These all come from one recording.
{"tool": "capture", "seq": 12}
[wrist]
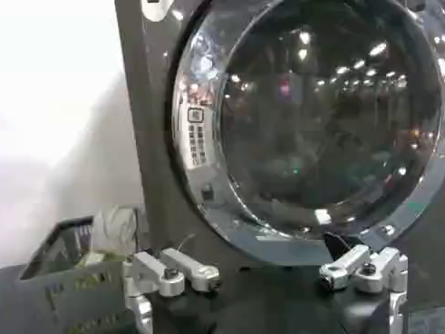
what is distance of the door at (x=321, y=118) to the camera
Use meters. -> 0.571 metres
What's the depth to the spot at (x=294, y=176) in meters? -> 0.584 metres
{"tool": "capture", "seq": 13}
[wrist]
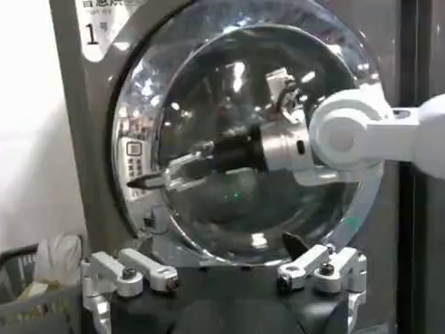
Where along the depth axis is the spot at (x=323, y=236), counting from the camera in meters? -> 0.620 metres
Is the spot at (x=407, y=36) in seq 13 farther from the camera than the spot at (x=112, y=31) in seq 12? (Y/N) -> N
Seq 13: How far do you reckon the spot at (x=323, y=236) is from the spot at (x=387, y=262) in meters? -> 0.253 metres
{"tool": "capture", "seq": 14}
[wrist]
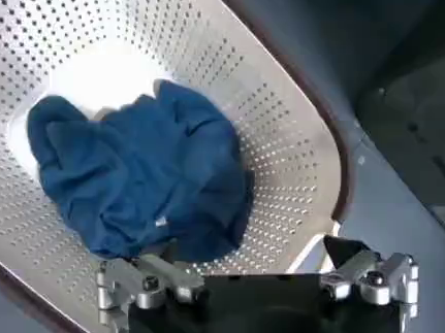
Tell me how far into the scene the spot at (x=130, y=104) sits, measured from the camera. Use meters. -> 0.384 metres
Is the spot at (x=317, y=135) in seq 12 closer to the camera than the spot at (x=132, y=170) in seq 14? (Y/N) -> N
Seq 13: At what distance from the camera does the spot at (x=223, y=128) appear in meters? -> 0.577 metres
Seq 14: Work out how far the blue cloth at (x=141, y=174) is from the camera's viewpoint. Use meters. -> 0.365 metres
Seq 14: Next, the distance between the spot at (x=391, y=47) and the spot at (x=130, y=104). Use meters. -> 0.406 metres
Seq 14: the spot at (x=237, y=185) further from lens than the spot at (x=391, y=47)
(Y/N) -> N
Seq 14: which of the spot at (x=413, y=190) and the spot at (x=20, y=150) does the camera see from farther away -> the spot at (x=413, y=190)
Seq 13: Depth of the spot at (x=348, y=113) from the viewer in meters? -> 0.348 metres
